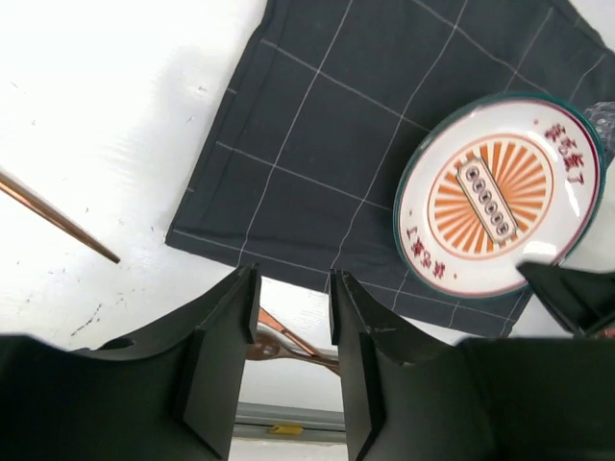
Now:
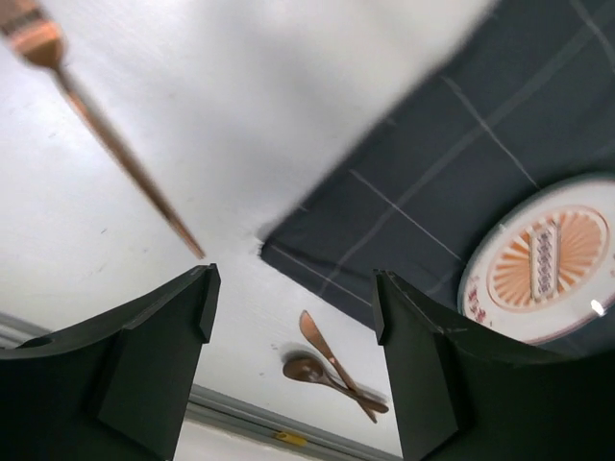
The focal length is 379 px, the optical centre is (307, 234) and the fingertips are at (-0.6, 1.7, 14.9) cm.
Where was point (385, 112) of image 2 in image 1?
[224, 84]
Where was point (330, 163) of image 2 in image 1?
[196, 143]
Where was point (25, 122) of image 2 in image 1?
out of view
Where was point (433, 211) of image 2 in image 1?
[311, 160]
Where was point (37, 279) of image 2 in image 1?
out of view
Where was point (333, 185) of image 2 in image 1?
[206, 161]
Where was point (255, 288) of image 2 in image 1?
[180, 276]
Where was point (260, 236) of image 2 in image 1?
[162, 226]
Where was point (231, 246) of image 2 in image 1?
[141, 244]
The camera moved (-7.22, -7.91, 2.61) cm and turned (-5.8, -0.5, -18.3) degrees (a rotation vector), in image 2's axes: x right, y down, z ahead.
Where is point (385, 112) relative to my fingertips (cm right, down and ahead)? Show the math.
Same point in image 1: (224, 84)
Lens distortion: small
With the camera's turn undone = (224, 84) rotated by (5.8, 0.5, 18.3) degrees = (283, 19)
Disparity in x = 283 - 385 = -102 px
Pixels from centre = 283 - 307 = -24 px
Depth = (focal length · move right - pixels from centre · move ahead) / disparity = (379 · (-7.22) - (-24) · 2.61) / (-102) = (-2736.38 - (-62.64)) / (-102) = -2673.74 / (-102) = 26.2 cm
Right of the camera = (x - centre x) · depth / focal length = (385 - 307) · 26.2 / 379 = 5.4 cm
Down from the camera = (y - centre y) · depth / focal length = (112 - 234) · 26.2 / 379 = -8.4 cm
Offset = (right, down, depth) - fingertips = (5.4, -8.4, 26.2) - (-0.6, 1.7, 14.9) = (6.0, -10.1, 11.3) cm
Is that point where the fingertips would close? no
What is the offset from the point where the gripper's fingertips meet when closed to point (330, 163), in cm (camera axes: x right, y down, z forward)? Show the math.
Same point in image 1: (196, 143)
Lens distortion: small
With the camera's turn undone = (196, 143) rotated by (5.8, 0.5, 18.3) degrees = (237, 71)
Disparity in x = 237 - 330 = -93 px
Pixels from centre = 237 - 307 = -70 px
Depth = (focal length · move right - pixels from centre · move ahead) / disparity = (379 · (-7.22) - (-70) · 2.61) / (-93) = (-2736.38 - (-182.7)) / (-93) = -2553.68 / (-93) = 27.5 cm
Right of the camera = (x - centre x) · depth / focal length = (330 - 307) · 27.5 / 379 = 1.7 cm
Down from the camera = (y - centre y) · depth / focal length = (163 - 234) · 27.5 / 379 = -5.2 cm
Offset = (right, down, depth) - fingertips = (1.7, -5.2, 27.5) - (-0.6, 1.7, 14.9) = (2.3, -6.9, 12.6) cm
Is that point where the fingertips would close? no
